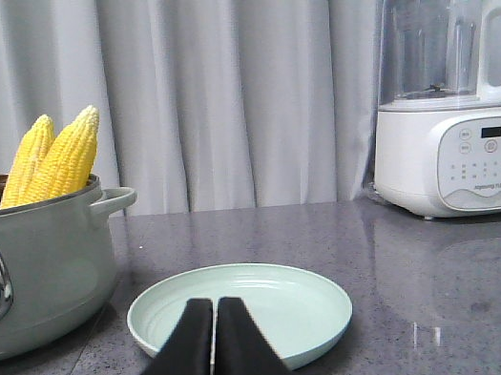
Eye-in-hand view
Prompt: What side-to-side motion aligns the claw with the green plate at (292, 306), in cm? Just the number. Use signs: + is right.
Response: 7.6

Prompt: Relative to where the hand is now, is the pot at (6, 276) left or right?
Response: left

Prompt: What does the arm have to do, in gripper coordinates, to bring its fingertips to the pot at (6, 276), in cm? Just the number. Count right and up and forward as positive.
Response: (-16.3, -10.9, 23.2)

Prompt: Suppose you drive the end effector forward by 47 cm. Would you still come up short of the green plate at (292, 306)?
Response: No.

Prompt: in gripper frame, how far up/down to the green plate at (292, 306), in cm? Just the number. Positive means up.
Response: -17.7

